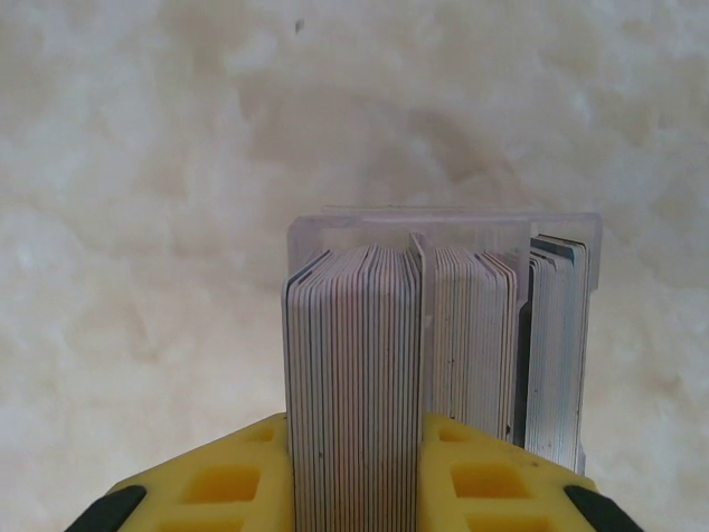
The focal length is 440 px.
i need the depth for the surface at (187, 19)
Answer in m.
Answer:
0.19
Determine whether the surface at (305, 366) or the surface at (21, 514) is closer to the camera.
Answer:
surface at (305, 366)
How long would a straight line from the surface at (21, 514) to the surface at (253, 446) be? Answer in m.
Answer:
0.15
